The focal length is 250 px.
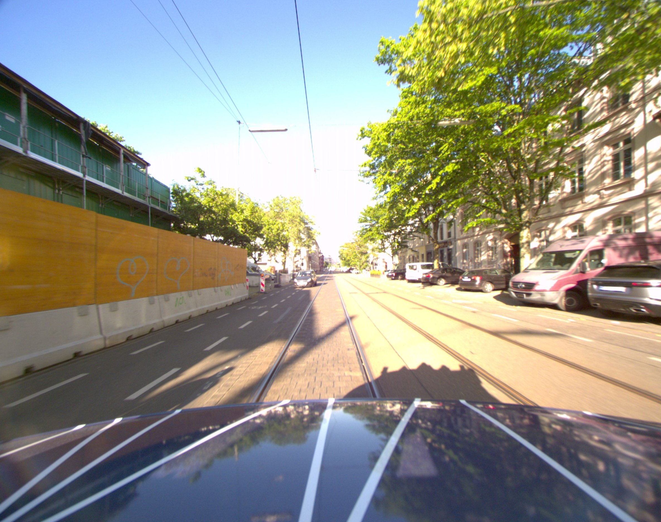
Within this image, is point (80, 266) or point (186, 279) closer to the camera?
point (80, 266)

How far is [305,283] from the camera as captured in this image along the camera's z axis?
73.1 ft

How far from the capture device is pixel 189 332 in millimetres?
7542

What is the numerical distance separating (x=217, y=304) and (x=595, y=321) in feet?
43.9

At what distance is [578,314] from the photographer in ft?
26.8

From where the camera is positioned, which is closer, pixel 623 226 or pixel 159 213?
pixel 623 226

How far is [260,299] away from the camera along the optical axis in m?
15.9

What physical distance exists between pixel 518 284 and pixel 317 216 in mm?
63284

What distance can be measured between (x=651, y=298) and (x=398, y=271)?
2680 centimetres

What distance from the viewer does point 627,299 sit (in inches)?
246

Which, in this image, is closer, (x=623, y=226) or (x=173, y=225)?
(x=623, y=226)

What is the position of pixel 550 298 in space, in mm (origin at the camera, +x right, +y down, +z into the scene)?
(7308, 1261, 8391)

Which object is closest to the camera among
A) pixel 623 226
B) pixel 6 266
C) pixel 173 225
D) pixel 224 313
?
pixel 6 266

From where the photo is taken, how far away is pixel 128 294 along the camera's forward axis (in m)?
6.58

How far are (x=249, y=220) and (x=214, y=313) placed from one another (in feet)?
38.4

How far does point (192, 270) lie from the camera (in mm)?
9592

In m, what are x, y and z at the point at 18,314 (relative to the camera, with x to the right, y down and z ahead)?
(-5.20, 0.89, 4.23)

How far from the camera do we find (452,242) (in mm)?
29500

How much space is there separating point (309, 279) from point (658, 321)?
1924 cm

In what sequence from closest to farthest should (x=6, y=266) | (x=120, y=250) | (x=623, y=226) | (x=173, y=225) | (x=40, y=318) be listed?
(x=6, y=266) → (x=40, y=318) → (x=120, y=250) → (x=623, y=226) → (x=173, y=225)

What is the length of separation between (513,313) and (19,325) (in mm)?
12373

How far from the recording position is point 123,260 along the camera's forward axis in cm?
643

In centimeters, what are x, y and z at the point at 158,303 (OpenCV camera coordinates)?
(-522, 130, 768)
